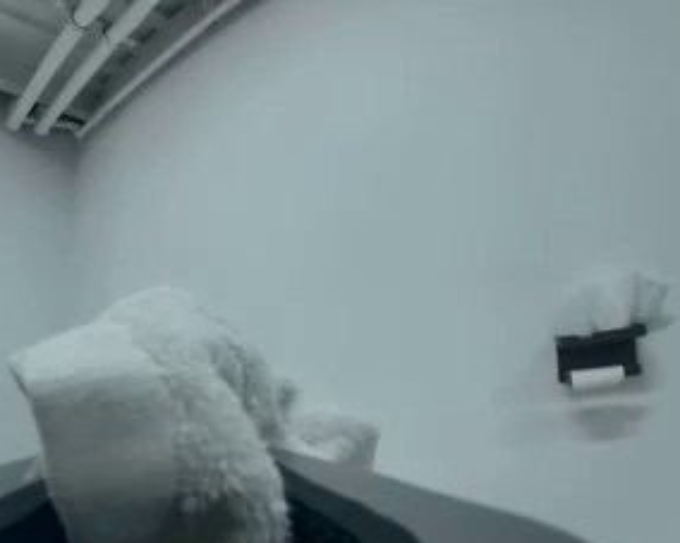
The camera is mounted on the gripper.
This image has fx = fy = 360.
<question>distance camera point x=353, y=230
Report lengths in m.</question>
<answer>approximately 1.003 meters</answer>
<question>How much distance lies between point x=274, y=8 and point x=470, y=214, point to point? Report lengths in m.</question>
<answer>approximately 1.039 meters</answer>
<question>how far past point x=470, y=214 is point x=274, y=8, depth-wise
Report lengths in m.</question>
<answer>approximately 0.313 meters</answer>
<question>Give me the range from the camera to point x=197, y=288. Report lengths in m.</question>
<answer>approximately 1.200 meters</answer>
